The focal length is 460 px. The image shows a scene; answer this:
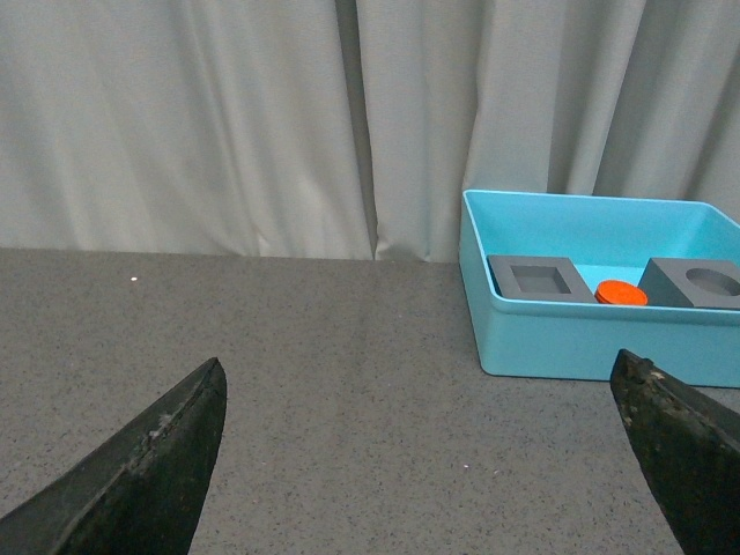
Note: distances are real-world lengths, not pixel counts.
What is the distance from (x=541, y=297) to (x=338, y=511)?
26.2 centimetres

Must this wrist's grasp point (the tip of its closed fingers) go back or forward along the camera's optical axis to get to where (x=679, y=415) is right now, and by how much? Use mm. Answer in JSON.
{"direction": "back", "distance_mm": 22}

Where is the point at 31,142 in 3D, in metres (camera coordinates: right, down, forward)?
(-0.428, -0.179, 0.579)

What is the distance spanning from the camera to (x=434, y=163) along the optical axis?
589mm

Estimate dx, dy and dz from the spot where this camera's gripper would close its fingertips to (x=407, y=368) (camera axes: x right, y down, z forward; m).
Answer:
(0.029, 0.068, 0.376)

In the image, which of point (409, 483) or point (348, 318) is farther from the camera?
point (348, 318)

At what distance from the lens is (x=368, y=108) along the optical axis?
1.716 feet

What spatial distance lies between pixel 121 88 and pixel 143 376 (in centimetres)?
33.6

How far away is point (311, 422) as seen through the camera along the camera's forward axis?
417mm

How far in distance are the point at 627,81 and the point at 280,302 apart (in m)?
0.491

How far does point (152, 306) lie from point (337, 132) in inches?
12.00

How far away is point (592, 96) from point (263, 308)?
1.510 ft

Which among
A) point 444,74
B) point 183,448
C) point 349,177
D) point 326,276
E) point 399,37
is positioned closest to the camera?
point 183,448

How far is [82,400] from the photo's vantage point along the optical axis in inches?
16.95

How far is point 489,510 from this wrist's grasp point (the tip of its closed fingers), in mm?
305

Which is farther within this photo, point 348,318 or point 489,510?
point 348,318

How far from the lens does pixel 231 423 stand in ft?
1.357

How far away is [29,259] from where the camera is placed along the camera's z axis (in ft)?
2.073

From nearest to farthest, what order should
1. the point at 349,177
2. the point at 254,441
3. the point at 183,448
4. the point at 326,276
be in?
the point at 183,448 → the point at 254,441 → the point at 349,177 → the point at 326,276

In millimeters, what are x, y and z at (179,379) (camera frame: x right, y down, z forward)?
(-188, 95, 456)

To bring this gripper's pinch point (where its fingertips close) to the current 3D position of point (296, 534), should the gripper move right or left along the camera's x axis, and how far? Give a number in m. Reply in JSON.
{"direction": "left", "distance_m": 0.063}

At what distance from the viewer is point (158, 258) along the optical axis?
0.644m

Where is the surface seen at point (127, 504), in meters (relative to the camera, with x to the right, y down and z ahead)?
(-0.034, 0.031, 0.065)

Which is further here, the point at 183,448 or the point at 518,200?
the point at 518,200

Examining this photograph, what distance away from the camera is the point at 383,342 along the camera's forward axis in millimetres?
510

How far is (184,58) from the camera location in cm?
52.7

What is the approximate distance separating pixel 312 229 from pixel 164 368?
10.43 inches
